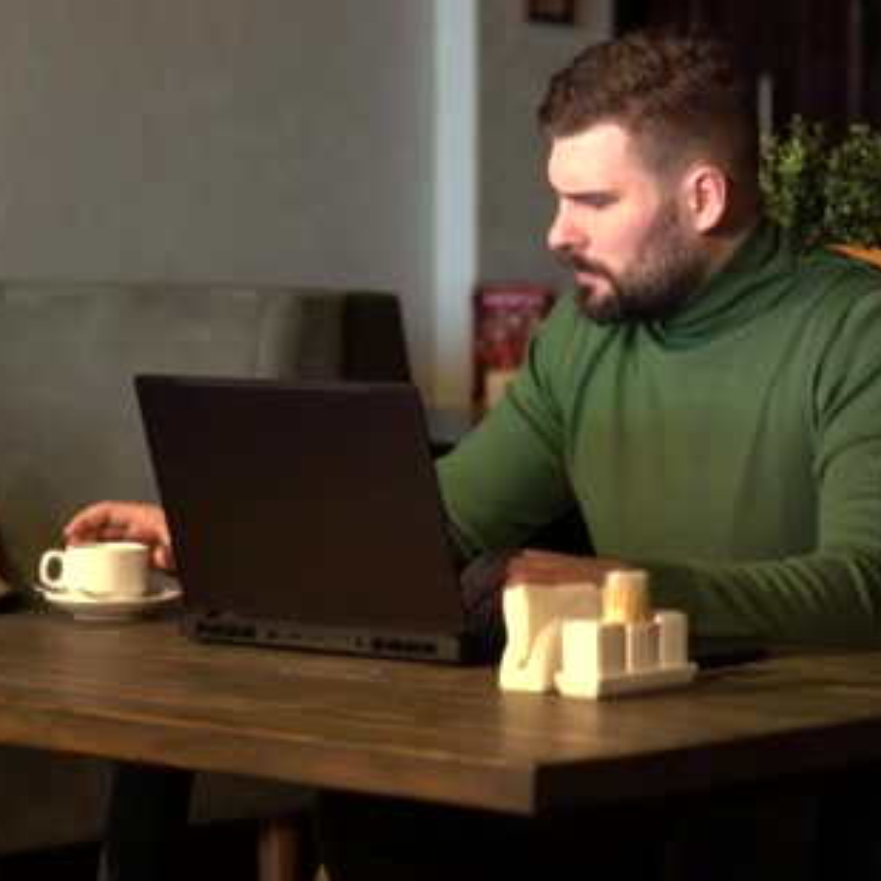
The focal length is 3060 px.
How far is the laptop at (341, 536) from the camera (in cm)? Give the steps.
Opposite edges: (174, 572), (497, 572)
Real size ≈ 26.7 cm
Size in the image = 497 − 174 = 323 px
Depth = focal length × real size ÷ size in the image = 3060 × 26.7 ÷ 323 = 252.9 cm
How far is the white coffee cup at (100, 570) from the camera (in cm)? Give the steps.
Opposite edges: (37, 570), (150, 570)
Real size ≈ 10.4 cm
Size in the image = 150 − 37 = 113 px
Depth = focal length × real size ÷ size in the image = 3060 × 10.4 ÷ 113 = 281.6 cm
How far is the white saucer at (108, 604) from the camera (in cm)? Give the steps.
Opposite edges: (41, 598), (181, 591)
Real size ≈ 12.9 cm
Size in the image = √((181 − 41)² + (598 − 591)²) = 140 px
Depth = focal length × real size ÷ size in the image = 3060 × 12.9 ÷ 140 = 282.0 cm
